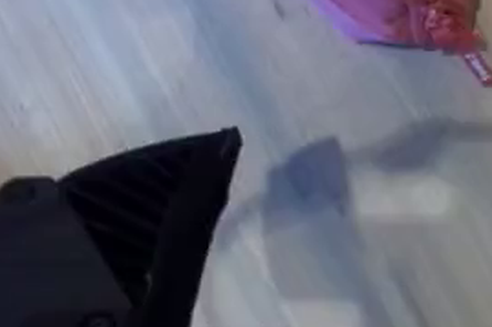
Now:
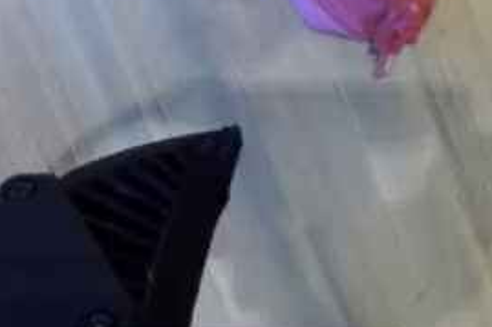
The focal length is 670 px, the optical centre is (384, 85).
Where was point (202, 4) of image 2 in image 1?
[241, 31]
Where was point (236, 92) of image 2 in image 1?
[294, 126]
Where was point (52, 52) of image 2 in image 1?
[105, 104]
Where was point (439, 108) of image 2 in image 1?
out of view
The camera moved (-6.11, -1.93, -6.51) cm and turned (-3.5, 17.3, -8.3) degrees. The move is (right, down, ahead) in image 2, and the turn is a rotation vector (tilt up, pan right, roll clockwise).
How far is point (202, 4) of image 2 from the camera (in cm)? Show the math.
In image 1: (241, 31)
Lens distortion: small
Corrected for the turn = (241, 31) rotated by (3.5, -17.3, 8.3) degrees = (20, -58)
Parallax in x = 20 − 202 = -182 px
Pixels from centre = 20 − 384 = -364 px
Depth = (focal length × move right − pixels from centre × move ahead) / parallax = (670 × (-6.11) − (-364) × (-6.51)) / (-182) = (-4093.7 − 2369.64) / (-182) = -6463.34 / (-182) = 35.5 cm
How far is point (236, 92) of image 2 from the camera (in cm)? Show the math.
In image 1: (294, 126)
Lens distortion: small
Corrected for the turn = (294, 126) rotated by (3.5, -17.3, 8.3) degrees = (71, 56)
Parallax in x = 71 − 236 = -165 px
Pixels from centre = 71 − 384 = -313 px
Depth = (focal length × move right − pixels from centre × move ahead) / parallax = (670 × (-6.11) − (-313) × (-6.51)) / (-165) = (-4093.7 − 2037.63) / (-165) = -6131.33 / (-165) = 37.2 cm
